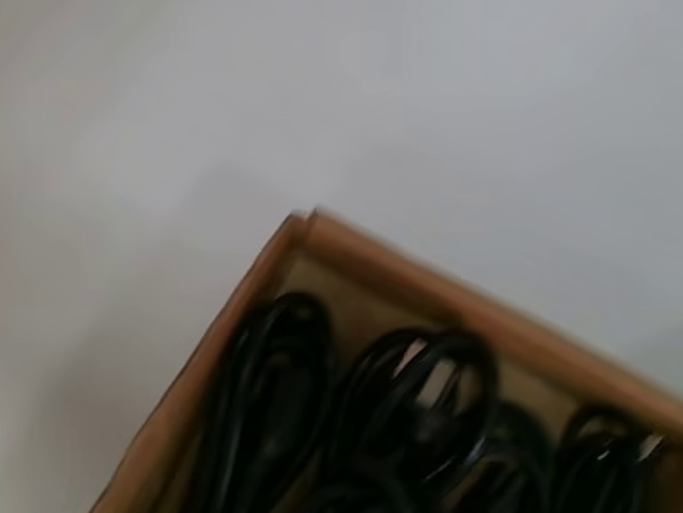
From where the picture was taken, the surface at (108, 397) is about 0.281 m away.
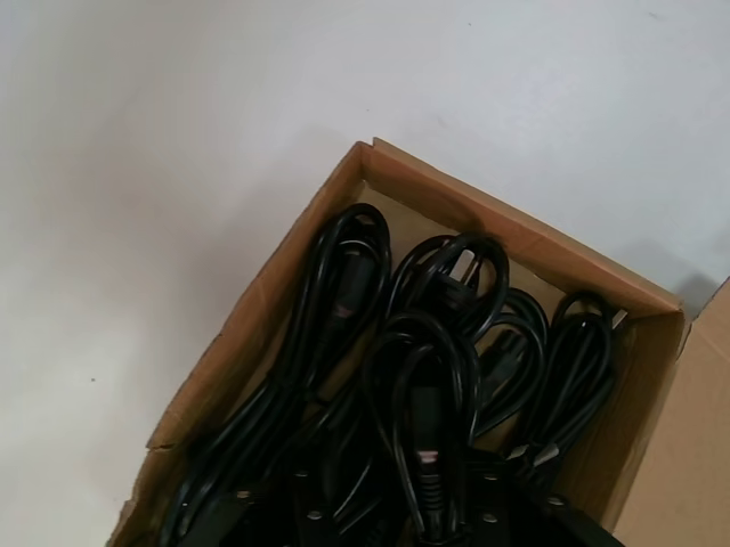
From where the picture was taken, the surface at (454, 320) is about 0.231 m away.
